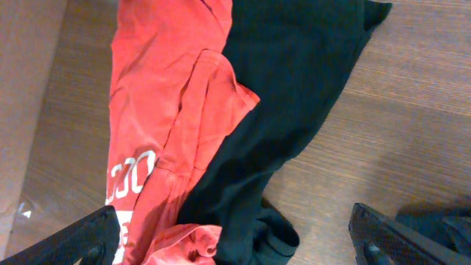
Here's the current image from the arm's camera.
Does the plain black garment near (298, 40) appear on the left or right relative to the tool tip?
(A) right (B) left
A
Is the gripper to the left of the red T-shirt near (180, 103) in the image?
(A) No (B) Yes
A
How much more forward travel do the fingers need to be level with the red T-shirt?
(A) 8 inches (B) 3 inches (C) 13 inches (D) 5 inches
A
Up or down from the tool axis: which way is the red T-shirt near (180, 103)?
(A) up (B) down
B
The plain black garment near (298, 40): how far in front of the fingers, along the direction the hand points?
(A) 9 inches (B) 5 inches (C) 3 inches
A
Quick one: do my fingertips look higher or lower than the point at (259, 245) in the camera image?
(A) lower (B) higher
B
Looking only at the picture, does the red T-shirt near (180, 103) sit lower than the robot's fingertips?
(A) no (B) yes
A
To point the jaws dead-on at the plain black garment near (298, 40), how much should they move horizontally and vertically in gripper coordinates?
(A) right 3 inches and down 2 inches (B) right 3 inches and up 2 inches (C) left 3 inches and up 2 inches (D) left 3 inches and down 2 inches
B
